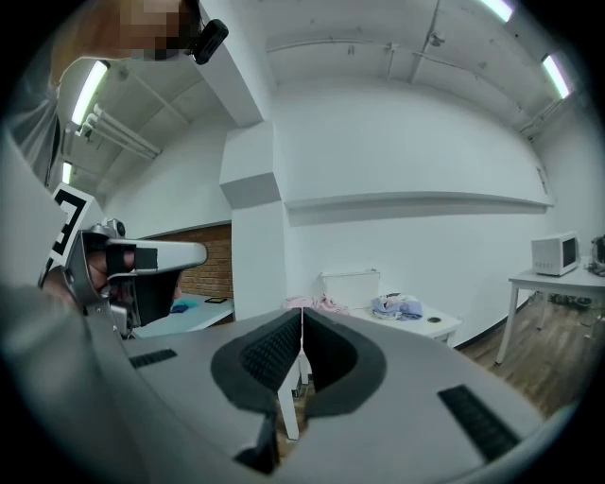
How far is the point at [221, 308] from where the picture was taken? 90 cm.
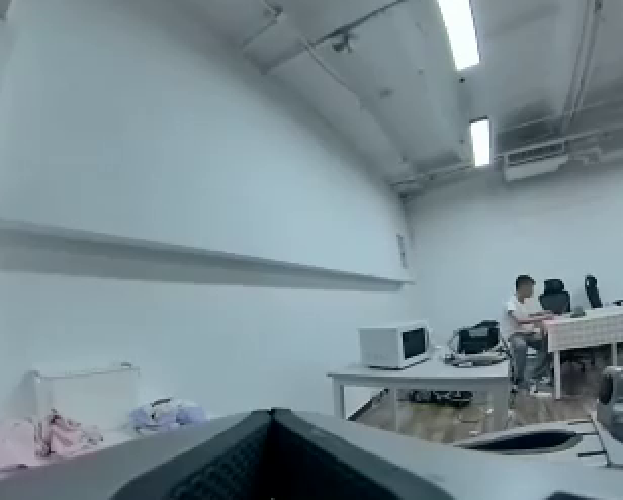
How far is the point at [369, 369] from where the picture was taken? 181 cm.
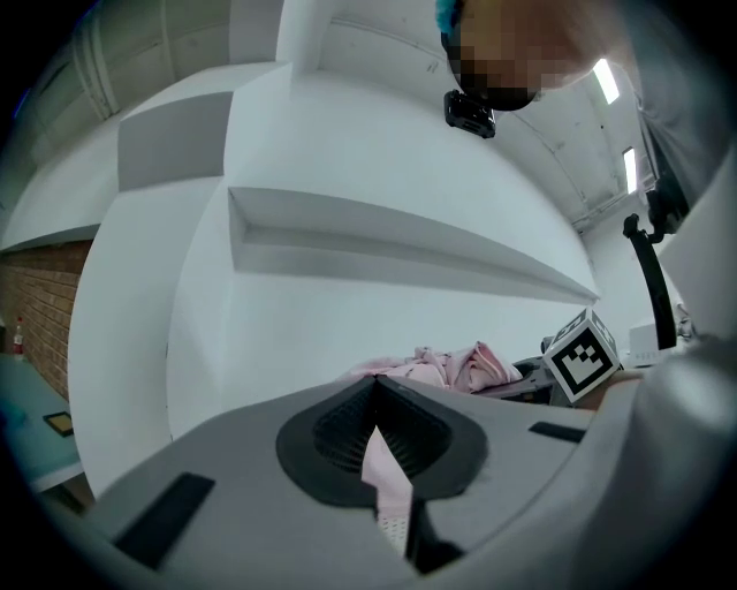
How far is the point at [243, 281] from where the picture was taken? 40 cm.
